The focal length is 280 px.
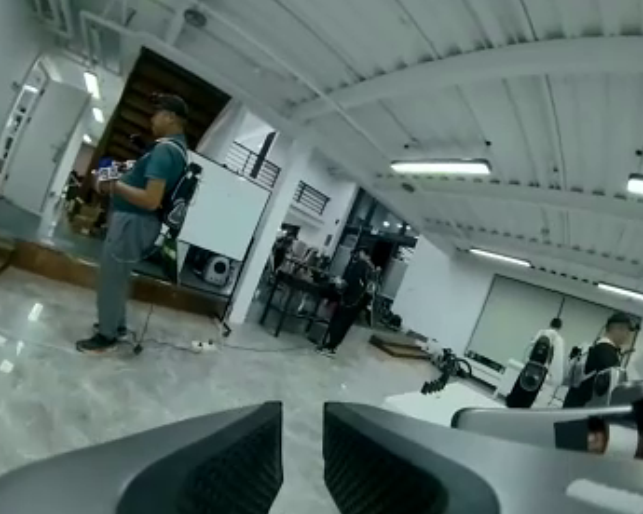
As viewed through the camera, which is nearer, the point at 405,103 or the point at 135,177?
the point at 135,177

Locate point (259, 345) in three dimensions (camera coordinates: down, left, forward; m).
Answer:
(1.012, 0.697, 3.047)

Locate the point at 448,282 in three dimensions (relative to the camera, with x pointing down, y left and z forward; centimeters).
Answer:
(54.1, -281.3, 594.1)

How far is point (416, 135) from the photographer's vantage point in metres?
2.967

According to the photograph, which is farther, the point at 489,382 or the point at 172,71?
the point at 489,382

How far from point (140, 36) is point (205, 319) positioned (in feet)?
10.578

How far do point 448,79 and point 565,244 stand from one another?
372.0 centimetres

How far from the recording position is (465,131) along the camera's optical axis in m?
2.526

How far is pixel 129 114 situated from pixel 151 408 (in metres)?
3.875

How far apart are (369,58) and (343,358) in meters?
3.589

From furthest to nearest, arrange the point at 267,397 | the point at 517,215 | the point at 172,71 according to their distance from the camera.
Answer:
1. the point at 517,215
2. the point at 172,71
3. the point at 267,397

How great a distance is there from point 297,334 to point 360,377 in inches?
48.64

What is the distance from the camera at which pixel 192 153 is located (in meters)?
2.516

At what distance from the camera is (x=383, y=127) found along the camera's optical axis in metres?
3.096

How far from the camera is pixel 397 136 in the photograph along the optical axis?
3.181 metres

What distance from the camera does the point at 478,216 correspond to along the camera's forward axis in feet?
14.517

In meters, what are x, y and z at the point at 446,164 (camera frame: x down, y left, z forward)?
(-0.939, -1.266, 2.673)

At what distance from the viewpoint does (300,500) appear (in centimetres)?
107.8

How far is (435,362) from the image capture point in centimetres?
593.5

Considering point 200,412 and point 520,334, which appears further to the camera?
point 520,334

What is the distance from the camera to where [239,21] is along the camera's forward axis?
2.029 m

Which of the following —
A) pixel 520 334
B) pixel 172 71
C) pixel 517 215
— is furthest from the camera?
pixel 520 334

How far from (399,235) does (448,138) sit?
299.2 centimetres
